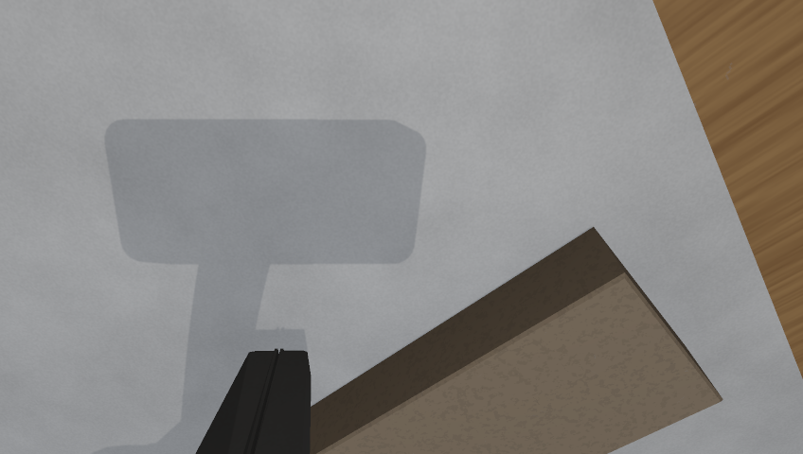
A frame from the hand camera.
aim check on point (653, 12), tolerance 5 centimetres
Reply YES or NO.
NO
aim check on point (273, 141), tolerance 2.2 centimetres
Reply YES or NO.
NO
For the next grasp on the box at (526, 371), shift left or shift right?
Should be right.
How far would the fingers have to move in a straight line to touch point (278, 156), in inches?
Estimated at 2.0 inches.
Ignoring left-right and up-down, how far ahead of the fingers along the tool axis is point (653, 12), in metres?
Roughly 0.025 metres ahead of the tips.
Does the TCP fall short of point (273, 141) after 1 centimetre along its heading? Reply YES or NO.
YES
